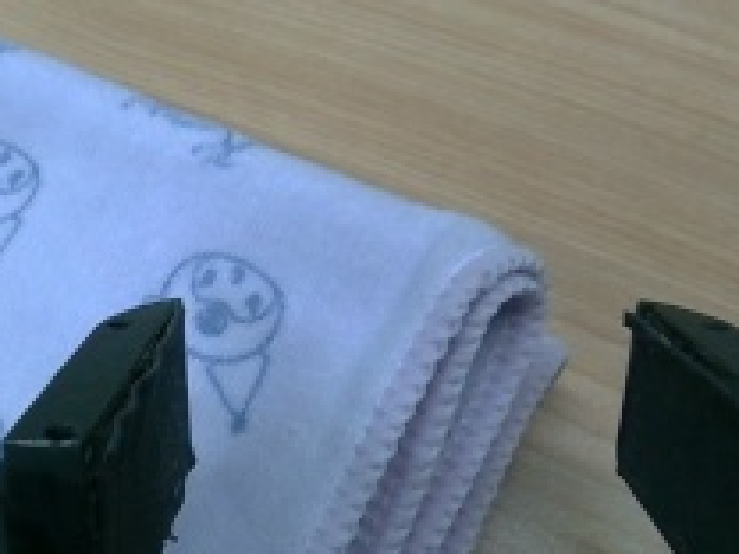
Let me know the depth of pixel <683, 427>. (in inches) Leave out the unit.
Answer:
3.4
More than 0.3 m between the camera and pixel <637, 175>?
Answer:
no
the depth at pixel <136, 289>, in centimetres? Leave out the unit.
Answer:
12.2
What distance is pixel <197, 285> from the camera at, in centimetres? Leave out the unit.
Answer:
12.0
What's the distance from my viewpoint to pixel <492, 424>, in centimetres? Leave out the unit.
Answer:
10.7
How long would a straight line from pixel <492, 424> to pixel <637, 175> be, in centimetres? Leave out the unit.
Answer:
7.7
